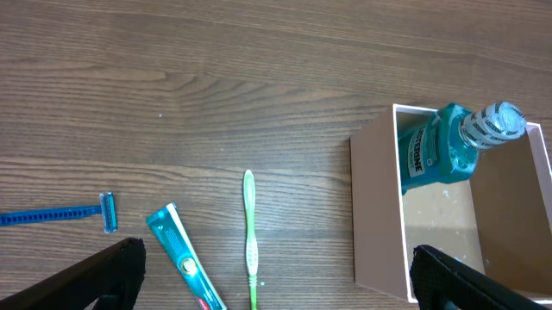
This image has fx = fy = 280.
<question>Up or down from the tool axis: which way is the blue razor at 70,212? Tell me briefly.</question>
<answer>Move the gripper down.</answer>
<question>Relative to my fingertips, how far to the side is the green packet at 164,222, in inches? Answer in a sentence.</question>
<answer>The arm's lateral step to align the jaws with the green packet at 164,222 is 4.8 in left.</answer>
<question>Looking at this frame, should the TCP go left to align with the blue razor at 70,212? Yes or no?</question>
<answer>yes</answer>
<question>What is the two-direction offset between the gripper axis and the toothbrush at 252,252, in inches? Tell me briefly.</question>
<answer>Move the gripper 1.0 in left and 6.3 in down.</answer>
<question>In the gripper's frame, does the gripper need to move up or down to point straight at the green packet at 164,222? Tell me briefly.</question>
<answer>You'd move down.</answer>
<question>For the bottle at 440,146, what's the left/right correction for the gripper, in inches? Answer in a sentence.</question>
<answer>To be in line with the bottle at 440,146, the fingertips should slide 5.9 in right.</answer>
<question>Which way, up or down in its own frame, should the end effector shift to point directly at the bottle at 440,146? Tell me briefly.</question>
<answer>It's down in the gripper's frame.</answer>
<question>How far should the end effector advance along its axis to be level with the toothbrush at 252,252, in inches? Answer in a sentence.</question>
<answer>Ignoring sideways offset, the toothbrush at 252,252 is ahead of the fingertips along the tool axis by 6.3 in.</answer>
